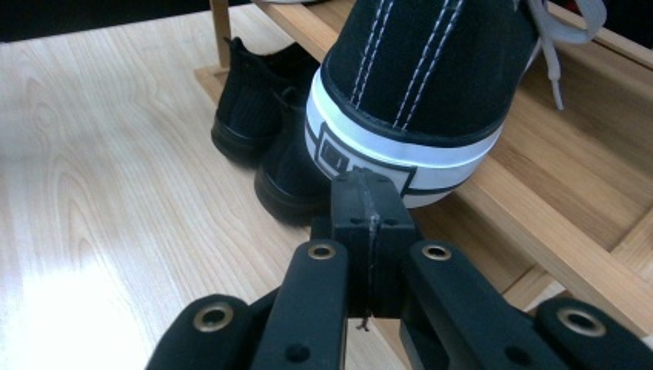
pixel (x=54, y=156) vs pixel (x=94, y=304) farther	pixel (x=54, y=156)
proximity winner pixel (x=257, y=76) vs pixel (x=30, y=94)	pixel (x=257, y=76)
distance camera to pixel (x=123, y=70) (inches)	18.0
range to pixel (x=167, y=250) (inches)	11.9
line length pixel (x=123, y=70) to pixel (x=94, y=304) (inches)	13.0
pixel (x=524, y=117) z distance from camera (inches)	7.5
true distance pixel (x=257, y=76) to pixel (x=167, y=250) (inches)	7.0
